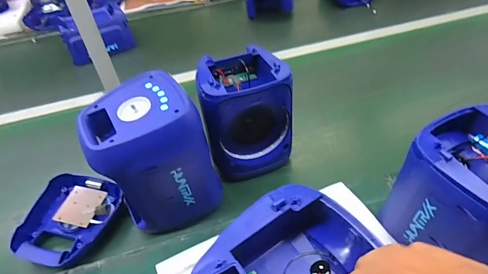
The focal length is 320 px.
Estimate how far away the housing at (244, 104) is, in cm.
66.2
